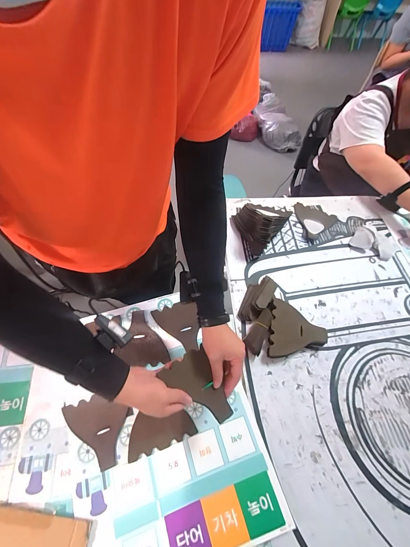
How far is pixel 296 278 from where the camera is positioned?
72.5 centimetres

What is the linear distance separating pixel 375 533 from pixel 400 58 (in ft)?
8.35

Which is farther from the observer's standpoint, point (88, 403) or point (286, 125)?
point (286, 125)

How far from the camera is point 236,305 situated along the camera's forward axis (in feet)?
2.22

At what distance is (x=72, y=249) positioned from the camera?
0.42m

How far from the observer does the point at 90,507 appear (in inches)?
18.76

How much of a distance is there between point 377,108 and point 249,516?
1295mm

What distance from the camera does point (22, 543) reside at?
0.45m

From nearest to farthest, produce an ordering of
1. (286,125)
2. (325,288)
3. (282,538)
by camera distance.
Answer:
(282,538)
(325,288)
(286,125)

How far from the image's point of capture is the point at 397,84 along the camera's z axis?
0.94 meters

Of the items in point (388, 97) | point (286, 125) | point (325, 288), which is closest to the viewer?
point (325, 288)

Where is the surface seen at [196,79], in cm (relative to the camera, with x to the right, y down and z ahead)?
(-0.9, -20.0, 25.2)

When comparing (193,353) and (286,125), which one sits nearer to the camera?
(193,353)

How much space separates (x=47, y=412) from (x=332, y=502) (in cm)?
63.3

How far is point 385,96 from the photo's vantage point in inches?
35.40

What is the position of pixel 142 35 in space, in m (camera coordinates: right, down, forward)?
(-0.051, -0.196, 0.200)

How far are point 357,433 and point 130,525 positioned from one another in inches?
20.04

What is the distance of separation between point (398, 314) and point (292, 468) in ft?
1.65

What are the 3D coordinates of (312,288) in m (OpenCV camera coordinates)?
(0.316, 0.045, 0.721)

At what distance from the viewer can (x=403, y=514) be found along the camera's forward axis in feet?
1.63

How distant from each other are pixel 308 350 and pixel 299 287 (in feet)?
0.59

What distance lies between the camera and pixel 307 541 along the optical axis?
0.47 meters

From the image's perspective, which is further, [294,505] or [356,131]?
[356,131]
